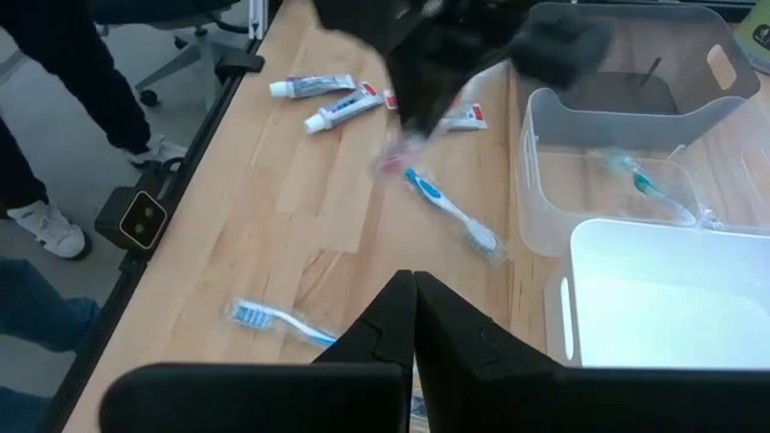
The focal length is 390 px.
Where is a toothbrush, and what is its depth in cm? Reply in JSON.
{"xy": [483, 238], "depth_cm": 33.9}
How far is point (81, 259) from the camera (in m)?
1.23
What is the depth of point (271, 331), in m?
0.32
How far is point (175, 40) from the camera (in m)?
1.75
